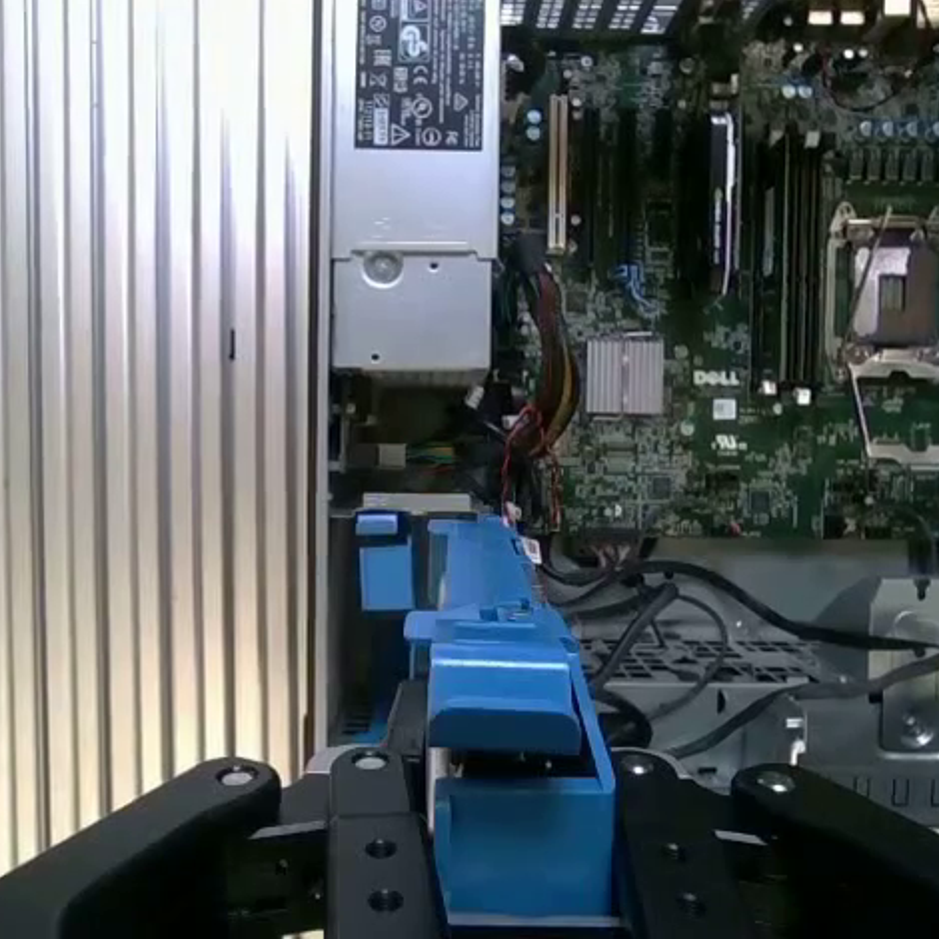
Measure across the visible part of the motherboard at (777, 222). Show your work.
Real size ~ 28.1 cm
Opposite edges: (777, 40), (777, 536)
Size in the image = 536 - 40 = 496 px
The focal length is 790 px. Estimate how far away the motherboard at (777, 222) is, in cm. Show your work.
Depth = focal length * real size / size in the image = 790 * 28.1 / 496 = 44.8 cm
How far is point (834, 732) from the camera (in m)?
0.38
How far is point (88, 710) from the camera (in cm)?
48.6
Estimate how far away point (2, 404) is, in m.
0.48
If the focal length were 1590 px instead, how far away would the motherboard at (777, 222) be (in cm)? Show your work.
Depth = focal length * real size / size in the image = 1590 * 28.1 / 496 = 90.1 cm
